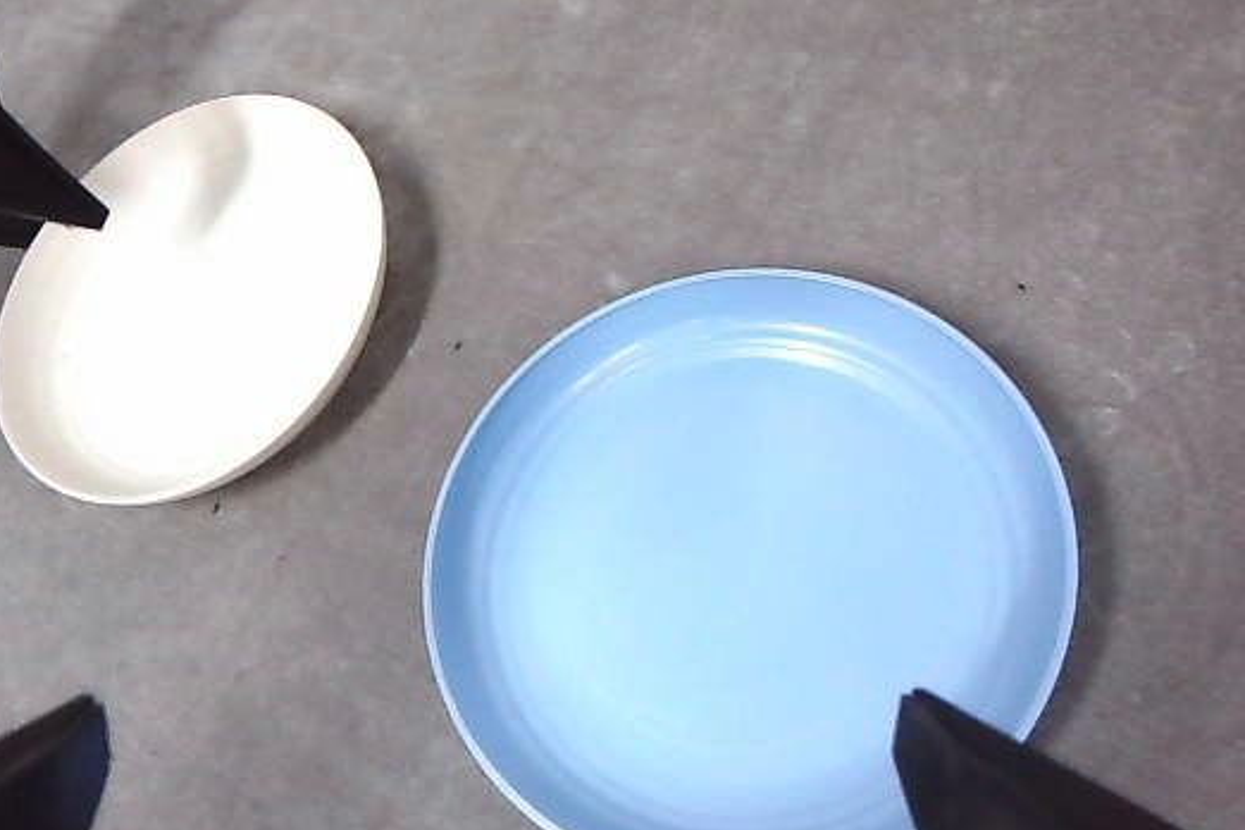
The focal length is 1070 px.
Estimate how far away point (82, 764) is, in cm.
11.6
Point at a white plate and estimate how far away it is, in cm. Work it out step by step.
Location: (172, 342)
Edge pixels: (45, 484), (340, 127)
Apparent size = sqrt((340 - 45)^2 + (484 - 127)^2) = 463 px
True size: about 19.7 cm
Depth = focal length * true size / apparent size = 1070 * 19.7 / 463 = 45.5 cm
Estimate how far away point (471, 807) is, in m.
0.360
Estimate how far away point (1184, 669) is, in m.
0.300
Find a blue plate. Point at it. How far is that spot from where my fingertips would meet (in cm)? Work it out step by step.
Where the fingertips would meet: at (509, 727), depth: about 12.3 cm
Blue plate: at (759, 506), depth: about 35.6 cm
Ahead = object depth - fingertip depth = 35.6 - 12.3 = 23.3 cm
Right of the fingertips: about 8.5 cm
Down from the fingertips: about -1.7 cm
Straight-line distance = sqrt(ahead^2 + right^2 + down^2) = sqrt(23.3^2 + 8.5^2 + (-1.7)^2) = 24.9 cm
